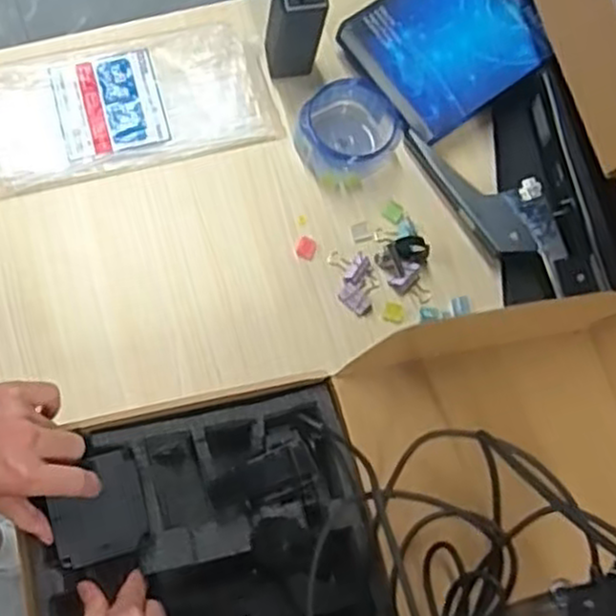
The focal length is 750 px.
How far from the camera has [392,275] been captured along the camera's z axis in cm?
82.9

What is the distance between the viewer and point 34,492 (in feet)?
1.641

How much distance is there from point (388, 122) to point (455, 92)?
0.083 metres

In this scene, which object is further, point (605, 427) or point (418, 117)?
point (418, 117)

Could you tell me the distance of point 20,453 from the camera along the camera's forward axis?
496 millimetres

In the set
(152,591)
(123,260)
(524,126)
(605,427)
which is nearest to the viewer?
(152,591)

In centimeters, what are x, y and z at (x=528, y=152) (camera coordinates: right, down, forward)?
(24.2, -17.4, 86.3)

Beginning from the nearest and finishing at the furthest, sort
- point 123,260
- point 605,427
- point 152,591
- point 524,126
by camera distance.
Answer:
1. point 152,591
2. point 605,427
3. point 123,260
4. point 524,126

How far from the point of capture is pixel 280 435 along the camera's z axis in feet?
2.054

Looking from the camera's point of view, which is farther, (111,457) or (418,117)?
(418,117)

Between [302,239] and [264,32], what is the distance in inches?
10.21

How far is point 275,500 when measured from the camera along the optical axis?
59.2 cm

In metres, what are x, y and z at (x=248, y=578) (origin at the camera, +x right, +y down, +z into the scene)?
(-0.048, 0.214, 0.592)

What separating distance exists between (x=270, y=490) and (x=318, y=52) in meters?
0.522

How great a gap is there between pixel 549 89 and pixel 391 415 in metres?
0.465

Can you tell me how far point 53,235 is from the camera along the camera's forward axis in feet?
2.568

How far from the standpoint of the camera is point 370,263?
82.9 cm

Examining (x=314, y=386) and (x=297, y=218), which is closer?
(x=314, y=386)

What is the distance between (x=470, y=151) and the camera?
890 millimetres

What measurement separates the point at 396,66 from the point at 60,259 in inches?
16.72

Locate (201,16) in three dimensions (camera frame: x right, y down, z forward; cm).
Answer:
(-12.8, -34.6, 87.2)

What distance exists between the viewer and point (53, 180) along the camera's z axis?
0.797 meters

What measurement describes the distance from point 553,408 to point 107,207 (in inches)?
19.34
